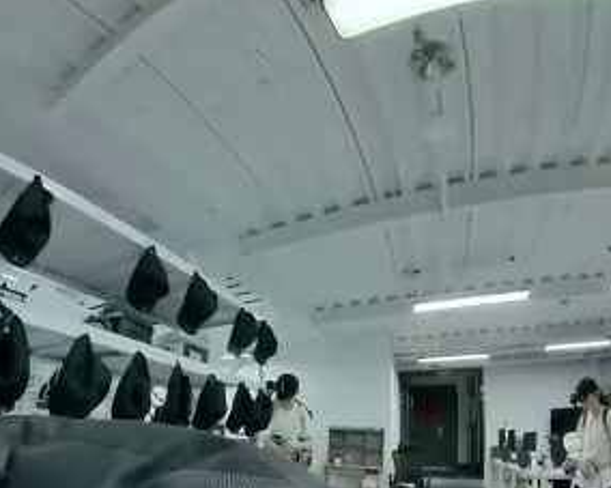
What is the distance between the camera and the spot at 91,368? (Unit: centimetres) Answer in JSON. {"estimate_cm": 68}
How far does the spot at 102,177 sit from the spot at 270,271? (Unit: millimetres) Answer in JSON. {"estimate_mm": 2048}
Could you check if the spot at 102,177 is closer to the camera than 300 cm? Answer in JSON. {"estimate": true}
